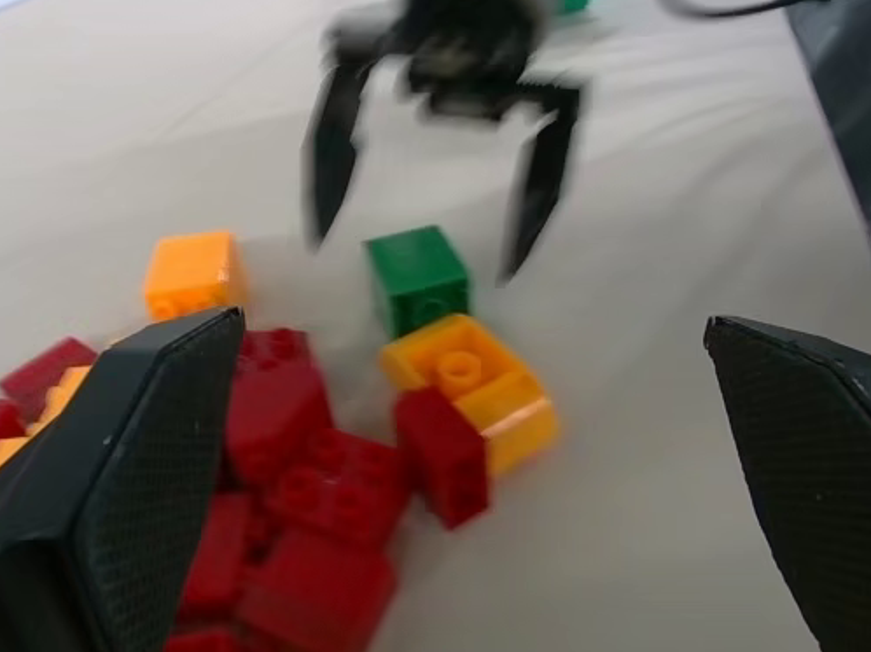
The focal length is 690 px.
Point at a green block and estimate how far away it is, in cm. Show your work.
Position in the image: (422, 284)
Edge pixels: (374, 292), (462, 262)
Size in pixels = √((462 - 374)² + (292 - 262)²) = 93 px
Physical size ≈ 3.4 cm
Distance = focal length · physical size / size in pixels = 690 · 3.4 / 93 = 25.2 cm
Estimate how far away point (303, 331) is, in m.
0.28
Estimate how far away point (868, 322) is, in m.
0.25
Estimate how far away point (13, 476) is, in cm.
6.1
